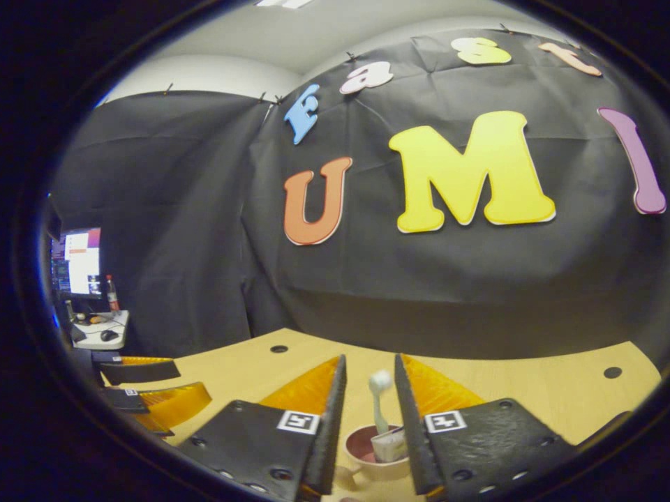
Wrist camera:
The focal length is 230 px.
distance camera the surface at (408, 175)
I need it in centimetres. around 48.1 cm
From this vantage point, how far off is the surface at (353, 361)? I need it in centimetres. around 48.0 cm
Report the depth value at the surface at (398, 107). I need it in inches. around 20.3 in
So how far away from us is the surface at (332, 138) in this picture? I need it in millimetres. around 700 mm
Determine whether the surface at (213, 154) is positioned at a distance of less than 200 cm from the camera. yes
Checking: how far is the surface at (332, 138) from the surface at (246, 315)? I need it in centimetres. around 96.1 cm
